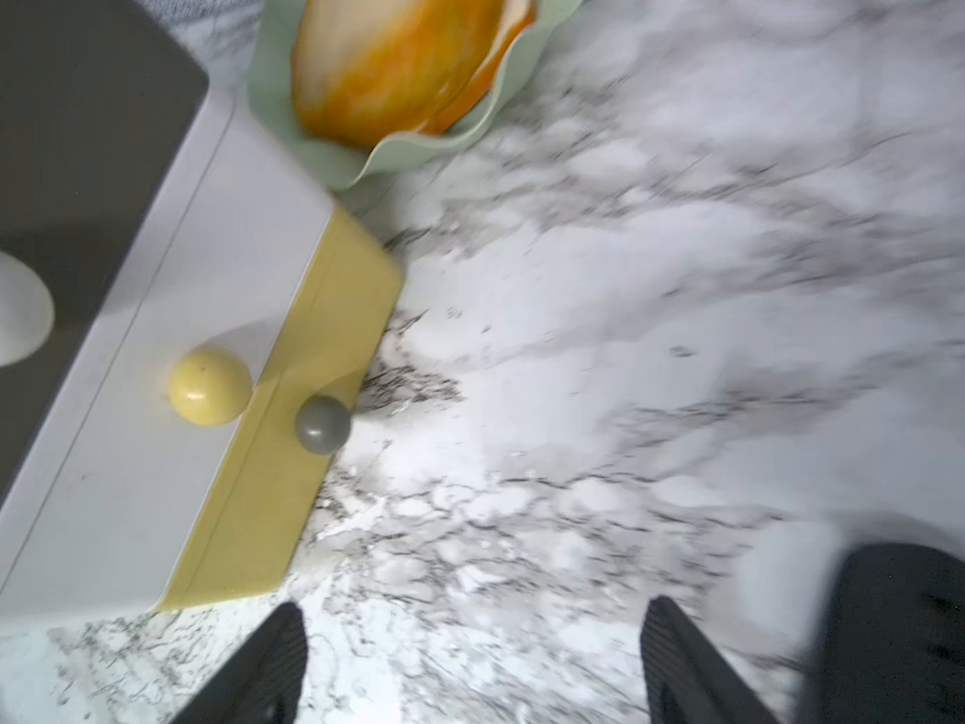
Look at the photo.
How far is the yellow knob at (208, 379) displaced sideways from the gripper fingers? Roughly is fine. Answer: left: 9 centimeters
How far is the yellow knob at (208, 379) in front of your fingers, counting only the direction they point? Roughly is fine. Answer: approximately 8 centimeters
